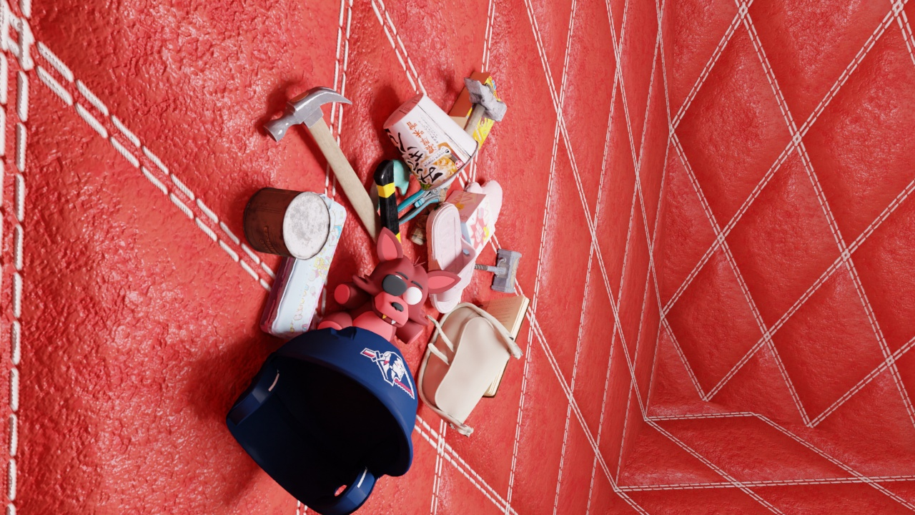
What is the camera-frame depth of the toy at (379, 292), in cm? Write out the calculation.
Edge pixels: (389, 230), (319, 329)
True size across the view ≈ 19.0 cm
Apparent size = √((389 - 319)² + (329 - 230)²) = 121 px
Focal length ≈ 660 px
Depth = focal length · true size / apparent size = 660 · 19.0 / 121 = 103.6 cm
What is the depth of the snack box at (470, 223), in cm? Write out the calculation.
Edge pixels: (452, 191), (480, 252)
True size across the view ≈ 13.2 cm
Apparent size = √((480 - 452)² + (252 - 191)²) = 67 px
Depth = focal length · true size / apparent size = 660 · 13.2 / 67 = 130.0 cm
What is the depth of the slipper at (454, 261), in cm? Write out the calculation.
Edge pixels: (445, 202), (453, 308)
True size across the view ≈ 20.1 cm
Apparent size = √((453 - 445)² + (308 - 202)²) = 106 px
Depth = focal length · true size / apparent size = 660 · 20.1 / 106 = 125.2 cm
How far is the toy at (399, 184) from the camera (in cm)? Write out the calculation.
Edge pixels: (407, 167), (374, 206)
True size across the view ≈ 8.5 cm
Apparent size = √((407 - 374)² + (206 - 167)²) = 51 px
Depth = focal length · true size / apparent size = 660 · 8.5 / 51 = 110.0 cm
